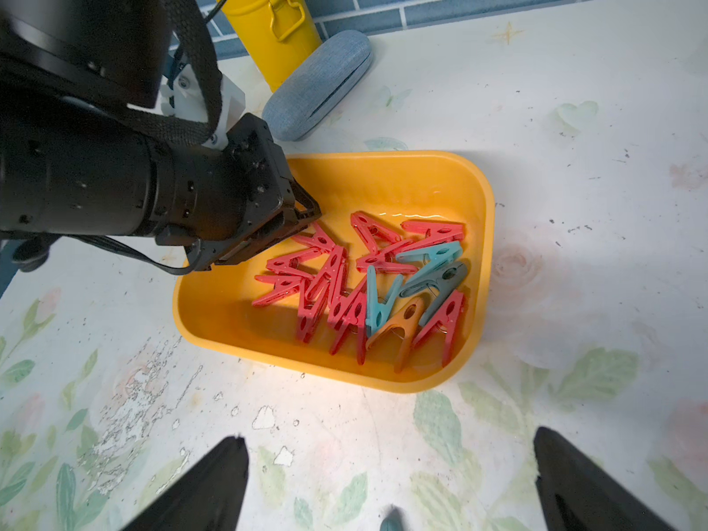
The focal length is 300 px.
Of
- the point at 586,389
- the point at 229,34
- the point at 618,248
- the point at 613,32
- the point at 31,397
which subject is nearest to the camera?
the point at 586,389

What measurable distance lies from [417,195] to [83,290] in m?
0.44

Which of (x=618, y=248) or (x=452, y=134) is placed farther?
(x=452, y=134)

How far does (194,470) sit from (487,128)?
1.101 ft

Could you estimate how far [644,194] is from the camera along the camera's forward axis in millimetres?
223

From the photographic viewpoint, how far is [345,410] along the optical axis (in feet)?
0.80

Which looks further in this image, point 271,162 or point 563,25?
point 563,25

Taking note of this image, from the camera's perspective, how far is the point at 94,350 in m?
0.37

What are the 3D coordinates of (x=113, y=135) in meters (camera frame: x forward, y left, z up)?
(0.146, 0.107, 0.054)

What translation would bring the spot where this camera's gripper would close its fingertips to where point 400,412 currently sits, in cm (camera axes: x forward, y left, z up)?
(13.4, -2.7, -5.3)

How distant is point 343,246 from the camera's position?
30.2 centimetres

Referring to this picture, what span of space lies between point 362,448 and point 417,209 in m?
0.20

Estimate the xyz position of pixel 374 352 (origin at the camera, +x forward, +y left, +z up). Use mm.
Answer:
(250, -18, -68)

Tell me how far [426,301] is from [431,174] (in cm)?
9.8

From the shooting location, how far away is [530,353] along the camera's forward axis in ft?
0.69

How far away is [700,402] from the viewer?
166 millimetres

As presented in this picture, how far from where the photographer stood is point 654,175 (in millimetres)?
226

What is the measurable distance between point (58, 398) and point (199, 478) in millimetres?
406

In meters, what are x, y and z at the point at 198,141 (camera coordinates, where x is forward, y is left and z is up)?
(0.162, 0.078, 0.059)

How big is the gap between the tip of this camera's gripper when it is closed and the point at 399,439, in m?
0.15

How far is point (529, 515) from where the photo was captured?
6.93 inches

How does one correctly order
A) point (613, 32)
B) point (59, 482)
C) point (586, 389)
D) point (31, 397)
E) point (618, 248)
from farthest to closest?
point (31, 397)
point (59, 482)
point (613, 32)
point (618, 248)
point (586, 389)

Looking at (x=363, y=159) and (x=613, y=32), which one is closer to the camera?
(x=363, y=159)

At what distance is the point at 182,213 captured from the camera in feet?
0.58

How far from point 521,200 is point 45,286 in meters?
0.60

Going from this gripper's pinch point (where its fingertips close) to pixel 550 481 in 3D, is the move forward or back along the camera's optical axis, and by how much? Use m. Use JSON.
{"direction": "back", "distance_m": 0.017}

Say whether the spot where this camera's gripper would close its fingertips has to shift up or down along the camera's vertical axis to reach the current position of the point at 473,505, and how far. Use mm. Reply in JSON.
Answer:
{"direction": "down", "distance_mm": 96}
